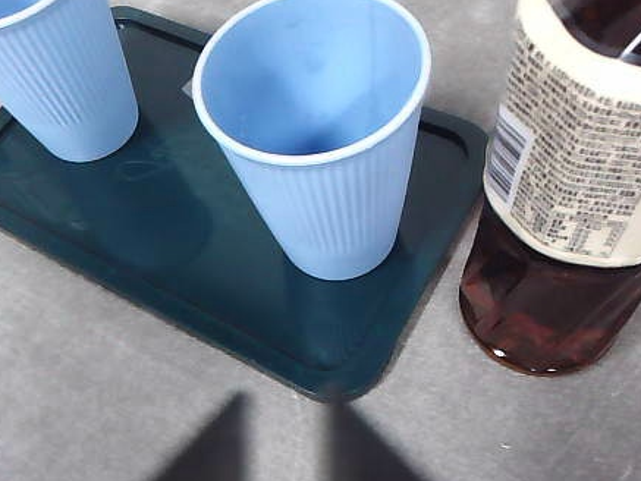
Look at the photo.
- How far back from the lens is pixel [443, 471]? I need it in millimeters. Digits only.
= 266
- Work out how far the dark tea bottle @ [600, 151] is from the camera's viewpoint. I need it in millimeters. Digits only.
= 158
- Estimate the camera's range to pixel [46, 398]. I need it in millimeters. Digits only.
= 297
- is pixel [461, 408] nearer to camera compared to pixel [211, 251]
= Yes.
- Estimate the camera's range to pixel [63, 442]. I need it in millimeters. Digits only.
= 286
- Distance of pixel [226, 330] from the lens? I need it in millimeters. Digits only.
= 299
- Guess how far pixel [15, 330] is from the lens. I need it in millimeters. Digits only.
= 316
